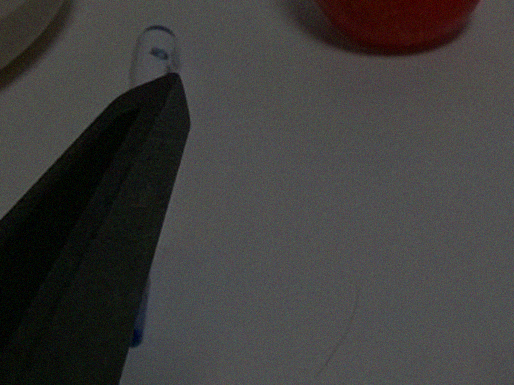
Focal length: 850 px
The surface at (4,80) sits 34.0cm from the camera.
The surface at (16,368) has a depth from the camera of 8.3cm.
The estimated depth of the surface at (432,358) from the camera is 22.8cm.
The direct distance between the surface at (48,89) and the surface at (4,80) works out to 1.8cm.
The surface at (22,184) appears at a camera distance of 29.5cm.
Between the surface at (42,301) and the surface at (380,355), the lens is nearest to the surface at (42,301).
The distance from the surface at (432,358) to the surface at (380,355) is 1.4cm.
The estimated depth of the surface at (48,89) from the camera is 33.4cm.
